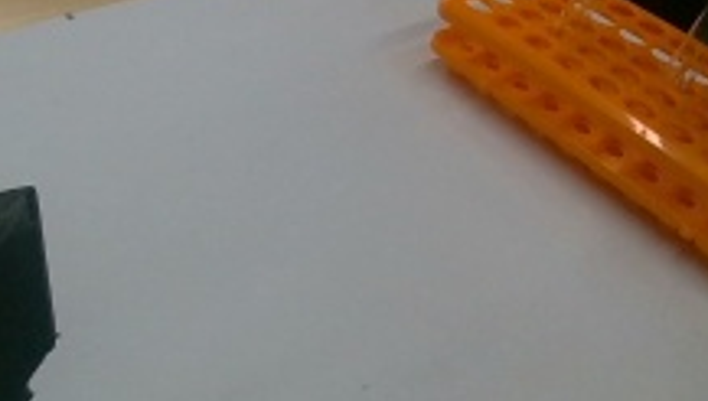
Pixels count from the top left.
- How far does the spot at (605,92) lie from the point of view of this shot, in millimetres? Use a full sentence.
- From the viewpoint of this photo, the spot at (605,92) is 378 mm away.
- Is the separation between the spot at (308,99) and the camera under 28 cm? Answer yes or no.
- No.
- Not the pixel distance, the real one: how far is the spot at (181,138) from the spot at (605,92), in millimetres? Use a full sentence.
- Taking depth into account, the spot at (181,138) and the spot at (605,92) are 222 mm apart.
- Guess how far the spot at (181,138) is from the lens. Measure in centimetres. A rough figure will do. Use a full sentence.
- From the lens, the spot at (181,138) is about 35 cm away.
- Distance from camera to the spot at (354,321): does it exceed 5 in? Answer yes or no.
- Yes.
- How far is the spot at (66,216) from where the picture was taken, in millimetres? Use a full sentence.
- The range from the camera to the spot at (66,216) is 298 mm.
